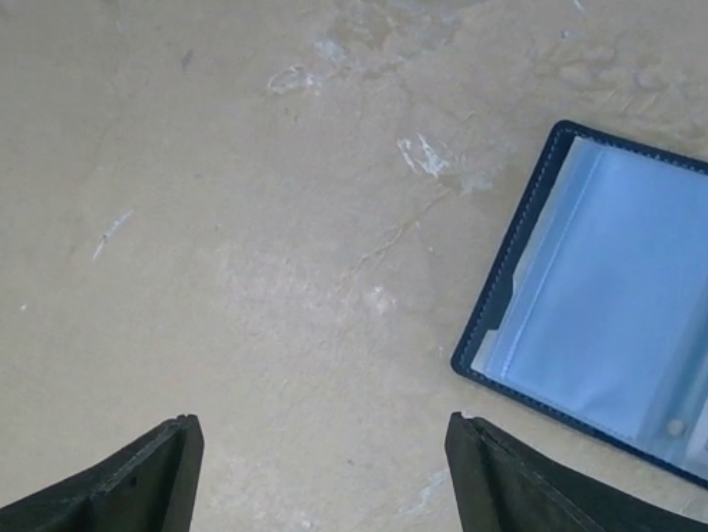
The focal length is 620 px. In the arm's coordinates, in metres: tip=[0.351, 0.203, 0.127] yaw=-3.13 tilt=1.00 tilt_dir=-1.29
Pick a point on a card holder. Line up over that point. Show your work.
Card holder: pixel (687, 281)
Spot straight below the gripper: (435, 393)
Gap right in the image ≈ 0.091 m
Gap up in the image ≈ 0.038 m
Image right, in the arm's axes = (cos(yaw), sin(yaw)) = (cos(-3.13), sin(-3.13)) = (-1.000, -0.012)
Image up, in the arm's axes = (-sin(yaw), cos(yaw)) = (0.012, -1.000)
Move = gap right × image right + gap up × image up = 0.091 × (-1.000, -0.012) + 0.038 × (0.012, -1.000) = (-0.091, -0.039) m
Target = tip + move = (0.351, 0.203) + (-0.091, -0.039) = (0.260, 0.164) m
Distance to move = √((-0.091)² + (-0.039)²) = 0.099 m
Already lined up (within 0.02 m)? 0.099 ≥ 0.02, so no
